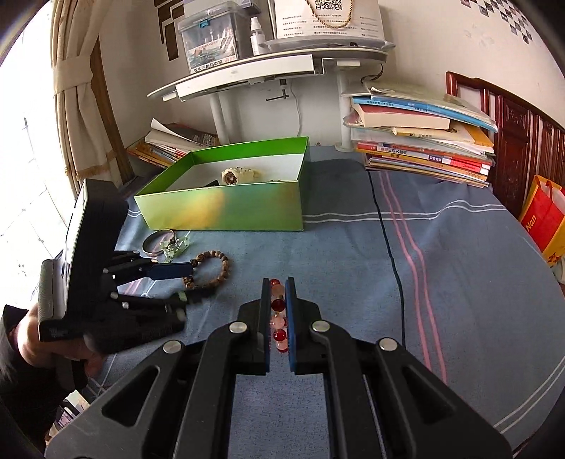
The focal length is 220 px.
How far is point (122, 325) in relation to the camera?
4.09 inches

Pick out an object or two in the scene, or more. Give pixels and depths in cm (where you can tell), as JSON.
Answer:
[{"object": "white shelf stand", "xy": [268, 67], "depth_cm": 26.1}, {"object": "black cable", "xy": [386, 239]}, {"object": "blue striped cloth", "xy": [353, 254], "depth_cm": 23.9}, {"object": "cream watch", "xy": [237, 175], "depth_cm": 39.0}, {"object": "red bag", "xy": [544, 219]}, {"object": "green box", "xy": [226, 191], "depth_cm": 26.4}]

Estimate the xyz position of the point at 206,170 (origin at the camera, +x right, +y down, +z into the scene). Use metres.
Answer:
(-0.167, -0.134, 0.462)

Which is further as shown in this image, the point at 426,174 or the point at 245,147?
the point at 245,147

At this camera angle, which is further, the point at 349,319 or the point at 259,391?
the point at 349,319

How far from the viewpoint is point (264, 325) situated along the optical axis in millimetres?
78

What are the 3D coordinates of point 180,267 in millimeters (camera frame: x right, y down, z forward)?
(-113, 44, 228)

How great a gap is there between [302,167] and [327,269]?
13.5 centimetres

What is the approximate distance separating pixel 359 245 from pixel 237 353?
217mm

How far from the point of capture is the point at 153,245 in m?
0.311

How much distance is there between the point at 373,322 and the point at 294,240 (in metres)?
0.142

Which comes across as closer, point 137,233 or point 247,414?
point 247,414

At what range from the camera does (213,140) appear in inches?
23.36

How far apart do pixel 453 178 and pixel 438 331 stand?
32.9 cm

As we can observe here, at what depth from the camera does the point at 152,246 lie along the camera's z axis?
30.9 cm

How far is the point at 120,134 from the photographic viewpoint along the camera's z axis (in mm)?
494

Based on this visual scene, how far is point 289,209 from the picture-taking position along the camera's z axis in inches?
10.48

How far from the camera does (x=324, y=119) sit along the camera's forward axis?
0.548 m
